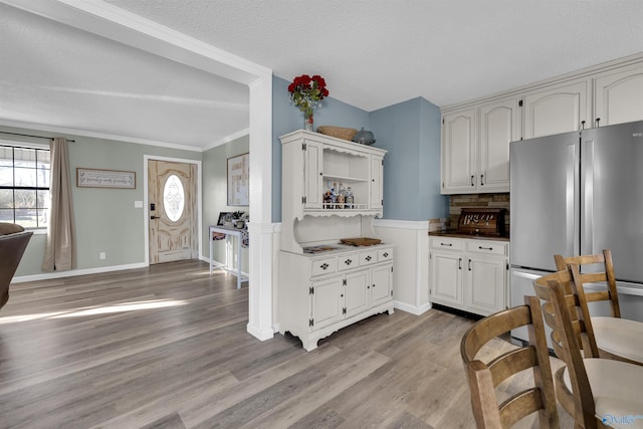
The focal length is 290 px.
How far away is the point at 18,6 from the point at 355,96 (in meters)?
2.68

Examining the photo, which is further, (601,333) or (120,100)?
(120,100)

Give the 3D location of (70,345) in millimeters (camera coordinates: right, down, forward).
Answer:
(-2217, 1155, 2553)

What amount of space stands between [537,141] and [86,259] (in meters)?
6.68

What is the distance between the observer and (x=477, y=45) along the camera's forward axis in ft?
7.52

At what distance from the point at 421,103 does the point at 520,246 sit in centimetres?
182

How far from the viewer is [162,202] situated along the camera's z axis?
6059mm

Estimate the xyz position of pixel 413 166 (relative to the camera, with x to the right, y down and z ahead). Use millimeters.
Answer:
(1063, -558, 3338)

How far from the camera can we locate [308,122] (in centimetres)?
279

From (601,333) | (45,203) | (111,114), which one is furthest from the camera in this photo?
(45,203)

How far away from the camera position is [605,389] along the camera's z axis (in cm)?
104

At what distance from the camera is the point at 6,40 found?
89.2 inches

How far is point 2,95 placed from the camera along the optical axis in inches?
135

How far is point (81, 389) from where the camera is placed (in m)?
1.96

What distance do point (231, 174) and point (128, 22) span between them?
353cm

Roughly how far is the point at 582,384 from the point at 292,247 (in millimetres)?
2070

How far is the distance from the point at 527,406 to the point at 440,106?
3.47 m

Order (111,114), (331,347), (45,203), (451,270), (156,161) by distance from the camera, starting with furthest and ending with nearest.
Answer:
(156,161), (45,203), (111,114), (451,270), (331,347)

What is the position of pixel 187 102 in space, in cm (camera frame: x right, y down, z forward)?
(-170, -141, 365)

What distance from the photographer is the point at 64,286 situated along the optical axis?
4.33m

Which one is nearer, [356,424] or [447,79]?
[356,424]

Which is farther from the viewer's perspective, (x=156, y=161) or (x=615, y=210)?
(x=156, y=161)

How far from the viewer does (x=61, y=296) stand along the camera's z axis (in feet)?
12.7
